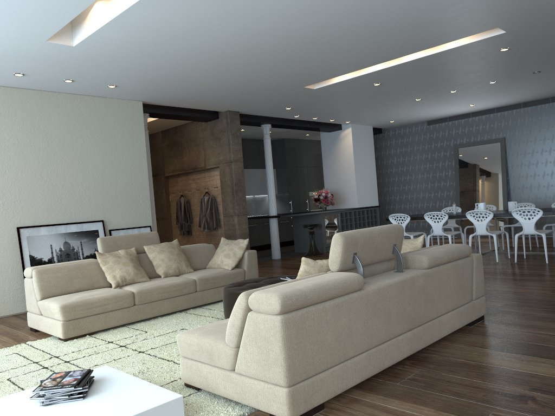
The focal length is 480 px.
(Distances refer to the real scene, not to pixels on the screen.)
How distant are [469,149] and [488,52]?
5.37 m

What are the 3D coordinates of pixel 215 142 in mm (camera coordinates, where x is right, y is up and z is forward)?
(-1191, 1275, 9307)

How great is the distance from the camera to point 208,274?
5.83 meters

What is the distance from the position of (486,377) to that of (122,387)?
2.18m

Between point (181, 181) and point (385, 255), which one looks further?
point (181, 181)

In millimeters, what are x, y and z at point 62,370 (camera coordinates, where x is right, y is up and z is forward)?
(-1657, -1248, 3696)

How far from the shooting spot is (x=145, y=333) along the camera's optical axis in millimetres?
4661

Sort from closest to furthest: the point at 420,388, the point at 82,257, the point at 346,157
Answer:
1. the point at 420,388
2. the point at 82,257
3. the point at 346,157

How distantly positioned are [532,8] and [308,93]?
379cm

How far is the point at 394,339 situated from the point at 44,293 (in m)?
3.62

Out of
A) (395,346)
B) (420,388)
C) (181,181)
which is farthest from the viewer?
(181,181)

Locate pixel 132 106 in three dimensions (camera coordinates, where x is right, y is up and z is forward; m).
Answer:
(-2.30, 1.61, 7.61)

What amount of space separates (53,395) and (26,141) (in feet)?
15.9

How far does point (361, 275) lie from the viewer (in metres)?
2.99

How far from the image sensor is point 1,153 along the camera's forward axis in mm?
6245

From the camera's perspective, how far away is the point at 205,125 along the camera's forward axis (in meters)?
9.52

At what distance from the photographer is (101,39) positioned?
4943 millimetres

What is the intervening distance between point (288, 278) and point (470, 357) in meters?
2.10

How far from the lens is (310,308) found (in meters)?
2.62

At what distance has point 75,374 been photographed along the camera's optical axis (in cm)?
281

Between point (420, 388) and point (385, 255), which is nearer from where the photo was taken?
point (420, 388)

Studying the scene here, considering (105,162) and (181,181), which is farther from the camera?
(181,181)

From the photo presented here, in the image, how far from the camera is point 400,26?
5257 millimetres
